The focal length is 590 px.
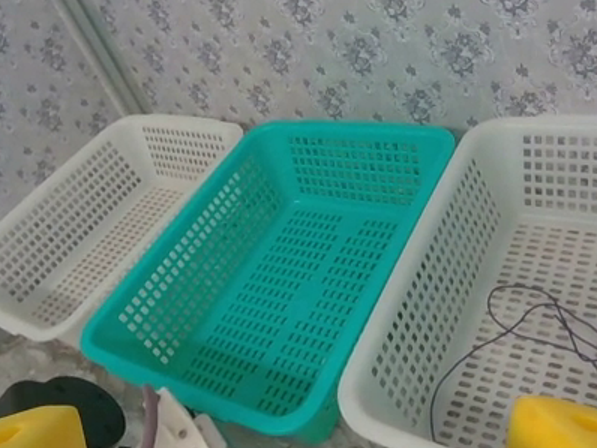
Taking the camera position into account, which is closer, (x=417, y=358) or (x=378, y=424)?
(x=378, y=424)

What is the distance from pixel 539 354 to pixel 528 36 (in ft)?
0.92

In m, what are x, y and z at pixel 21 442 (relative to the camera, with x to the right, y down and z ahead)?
(-0.037, 0.029, 0.077)

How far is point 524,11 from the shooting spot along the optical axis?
51.3 cm

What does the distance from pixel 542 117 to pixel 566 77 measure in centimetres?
4.1

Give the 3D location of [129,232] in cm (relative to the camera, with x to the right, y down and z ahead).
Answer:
(-23.8, 1.2, 82.3)

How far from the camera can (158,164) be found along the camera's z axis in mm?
876

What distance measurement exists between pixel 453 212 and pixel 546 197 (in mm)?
119

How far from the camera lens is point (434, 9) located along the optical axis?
556 mm

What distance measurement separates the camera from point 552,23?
0.51 meters

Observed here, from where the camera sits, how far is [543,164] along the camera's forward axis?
1.871 feet

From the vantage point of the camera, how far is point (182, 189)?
0.86m

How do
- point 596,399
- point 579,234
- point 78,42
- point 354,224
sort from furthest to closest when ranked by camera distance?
1. point 78,42
2. point 354,224
3. point 579,234
4. point 596,399

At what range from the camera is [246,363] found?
1.944ft

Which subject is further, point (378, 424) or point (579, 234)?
point (579, 234)

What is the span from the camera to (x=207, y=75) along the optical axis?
2.642 feet

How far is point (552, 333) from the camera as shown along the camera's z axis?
50.5cm

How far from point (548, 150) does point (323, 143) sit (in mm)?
244

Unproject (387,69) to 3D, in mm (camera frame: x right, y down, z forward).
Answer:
(97, -169, 636)

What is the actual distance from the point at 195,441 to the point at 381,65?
430mm

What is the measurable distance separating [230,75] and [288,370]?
1.346 feet

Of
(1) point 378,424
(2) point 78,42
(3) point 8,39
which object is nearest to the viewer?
(1) point 378,424

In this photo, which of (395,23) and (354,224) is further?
(354,224)
